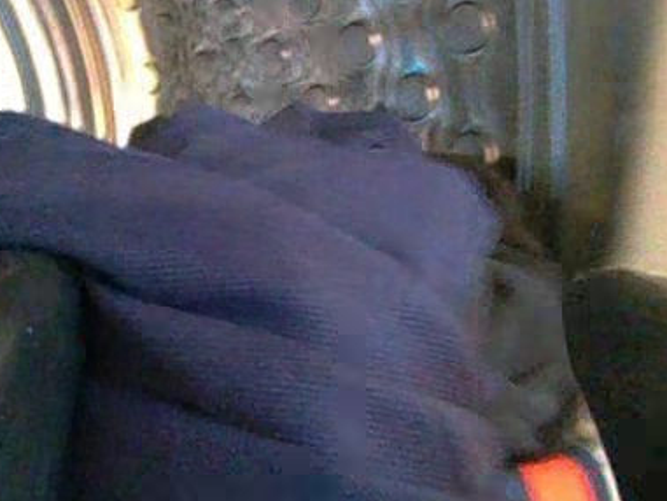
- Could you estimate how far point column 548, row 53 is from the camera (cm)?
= 26.3
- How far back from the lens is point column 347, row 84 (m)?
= 0.375
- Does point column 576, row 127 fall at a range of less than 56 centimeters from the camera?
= Yes
